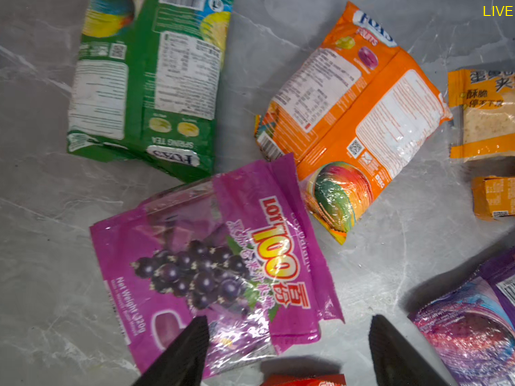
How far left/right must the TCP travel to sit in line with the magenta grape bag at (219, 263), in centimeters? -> 5.0 to the left
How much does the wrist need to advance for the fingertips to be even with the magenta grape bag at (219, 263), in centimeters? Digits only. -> 7.0
